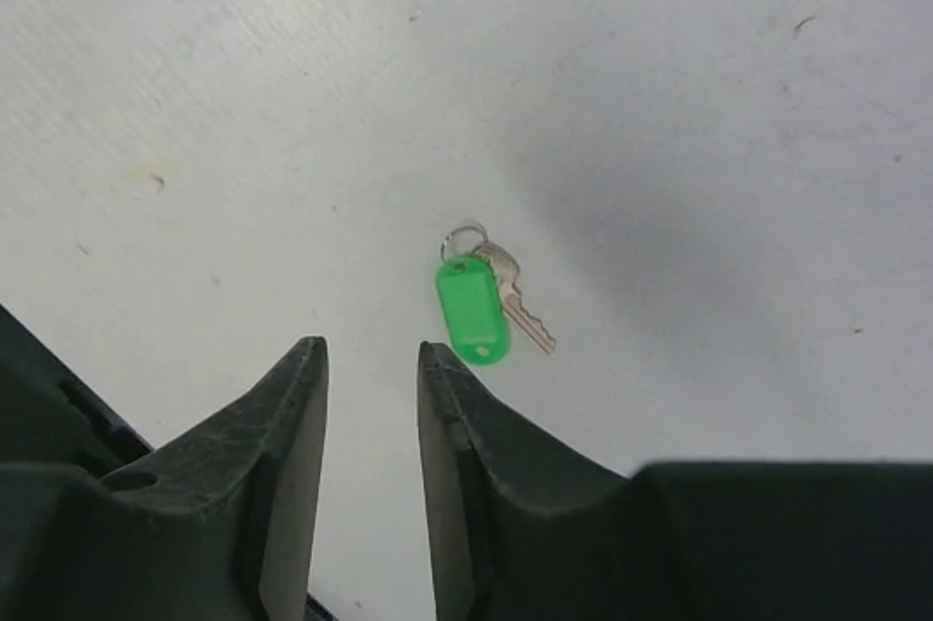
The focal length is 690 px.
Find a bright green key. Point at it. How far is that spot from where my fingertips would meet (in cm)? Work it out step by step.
Where the fingertips would meet: pixel (371, 357), depth ≈ 14.9 cm
Bright green key: pixel (464, 280), depth ≈ 25.7 cm
Ahead = object depth - fingertip depth = 25.7 - 14.9 = 10.8 cm
Right of the fingertips ≈ 3.3 cm
Down from the fingertips ≈ -1.5 cm
Straight-line distance = sqrt(ahead^2 + right^2 + down^2) = sqrt(10.8^2 + 3.3^2 + (-1.5)^2) = 11.4 cm
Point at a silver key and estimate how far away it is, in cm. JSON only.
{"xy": [503, 265], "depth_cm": 25.5}
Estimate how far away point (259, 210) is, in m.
0.26
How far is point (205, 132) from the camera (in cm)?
25.1
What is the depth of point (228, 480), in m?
0.07
